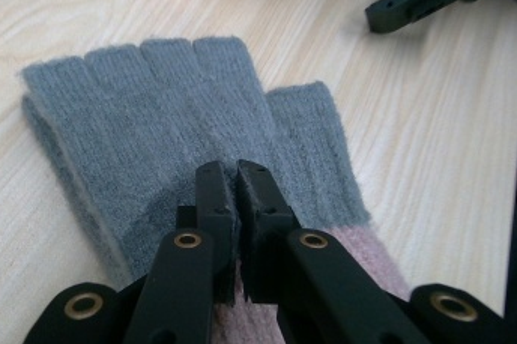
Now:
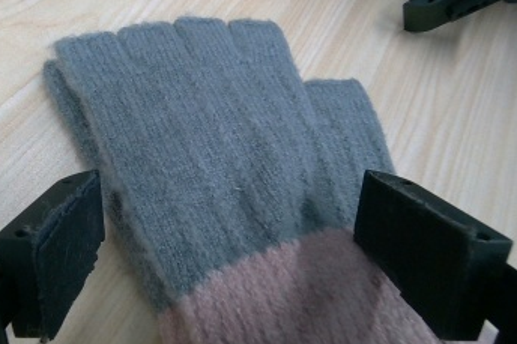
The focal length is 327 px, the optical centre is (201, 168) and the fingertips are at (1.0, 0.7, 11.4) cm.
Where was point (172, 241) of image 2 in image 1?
[145, 257]
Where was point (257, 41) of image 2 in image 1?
[220, 58]
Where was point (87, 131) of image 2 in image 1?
[62, 159]
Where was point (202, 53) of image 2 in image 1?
[166, 75]
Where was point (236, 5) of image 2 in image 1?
[204, 21]
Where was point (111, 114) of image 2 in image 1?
[83, 142]
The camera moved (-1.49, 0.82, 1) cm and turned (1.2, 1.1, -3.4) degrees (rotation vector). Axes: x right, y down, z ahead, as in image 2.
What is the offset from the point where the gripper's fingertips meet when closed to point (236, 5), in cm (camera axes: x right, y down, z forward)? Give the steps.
Match in image 1: (204, 21)
Lens distortion: small
With the camera's turn undone = (204, 21) rotated by (-1.2, -1.1, 3.4) degrees = (206, 29)
Parallax in x = 206 - 236 = -30 px
Pixels from centre = 206 - 201 = 5 px
Depth = (focal length * move right - pixels from centre * move ahead) / parallax = (327 * (-1.49) - 5 * 1) / (-30) = (-487.23 - 5) / (-30) = -492.23 / (-30) = 16.4 cm
Right of the camera = (x - centre x) * depth / focal length = (236 - 201) * 16.4 / 327 = 1.8 cm
Down from the camera = (y - centre y) * depth / focal length = (5 - 168) * 16.4 / 327 = -8.2 cm
Offset = (right, down, depth) - fingertips = (1.8, -8.2, 16.4) - (1.0, 0.7, 11.4) = (0.8, -8.9, 5.0) cm
Between the fingers? no
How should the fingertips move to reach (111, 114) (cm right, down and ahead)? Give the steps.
Match in image 1: (83, 142)
Lens distortion: small
With the camera's turn undone = (83, 142) rotated by (-1.2, -1.1, 3.4) degrees = (78, 142)
Parallax in x = 78 - 111 = -33 px
Pixels from centre = 78 - 201 = -123 px
Depth = (focal length * move right - pixels from centre * move ahead) / parallax = (327 * (-1.49) - (-123) * 1) / (-33) = (-487.23 - (-123)) / (-33) = -364.23 / (-33) = 11.0 cm
Right of the camera = (x - centre x) * depth / focal length = (111 - 201) * 11.0 / 327 = -3.0 cm
Down from the camera = (y - centre y) * depth / focal length = (114 - 168) * 11.0 / 327 = -1.8 cm
Offset = (right, down, depth) - fingertips = (-3.0, -1.8, 11.0) - (1.0, 0.7, 11.4) = (-4.0, -2.5, -0.4) cm
Between the fingers? no
